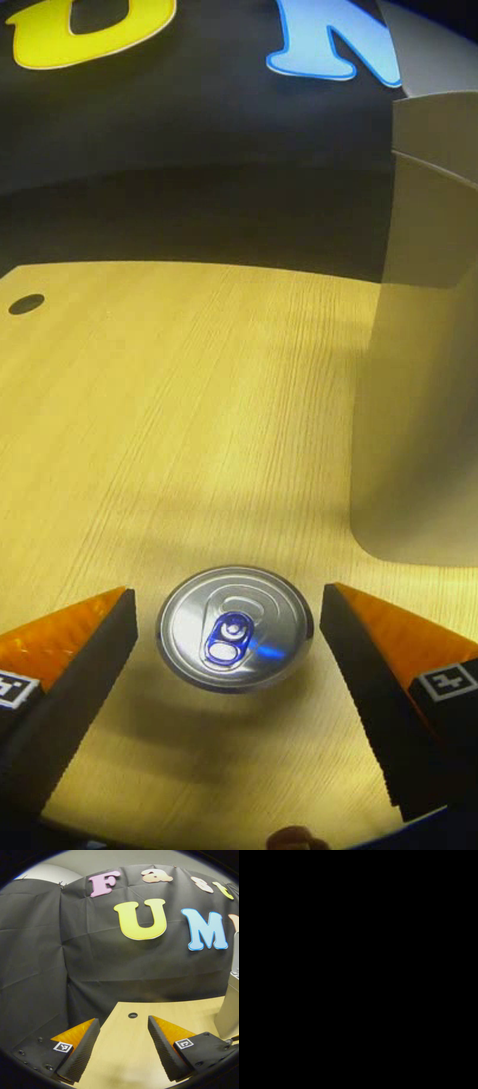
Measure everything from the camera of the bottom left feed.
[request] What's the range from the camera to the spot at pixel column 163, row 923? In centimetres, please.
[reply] About 71.0 centimetres
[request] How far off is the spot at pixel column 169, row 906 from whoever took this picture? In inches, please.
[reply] About 25.8 inches
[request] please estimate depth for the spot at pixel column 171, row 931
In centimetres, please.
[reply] About 70.9 centimetres
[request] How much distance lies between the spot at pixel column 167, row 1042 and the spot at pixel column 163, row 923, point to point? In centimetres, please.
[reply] About 85.5 centimetres
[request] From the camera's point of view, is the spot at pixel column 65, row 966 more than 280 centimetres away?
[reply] No
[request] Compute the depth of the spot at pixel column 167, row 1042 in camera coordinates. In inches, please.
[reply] About 2.8 inches
